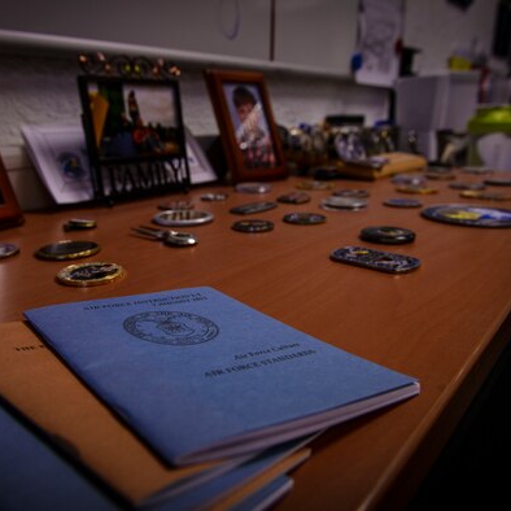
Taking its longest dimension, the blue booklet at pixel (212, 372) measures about 15.0 cm.
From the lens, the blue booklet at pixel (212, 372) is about 21.1 cm away.
